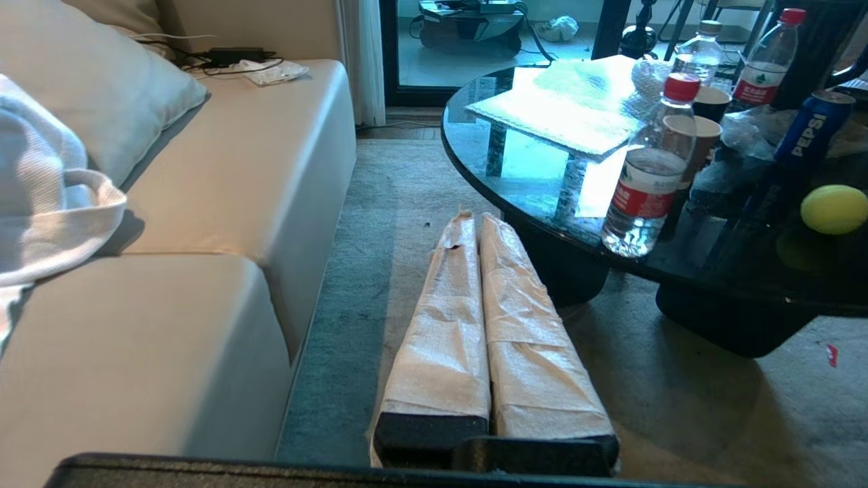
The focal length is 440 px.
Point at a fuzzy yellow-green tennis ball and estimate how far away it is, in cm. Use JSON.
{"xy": [836, 202], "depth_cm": 56.7}
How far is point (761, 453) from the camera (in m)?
0.81
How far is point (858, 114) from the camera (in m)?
0.73
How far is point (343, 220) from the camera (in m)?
1.35
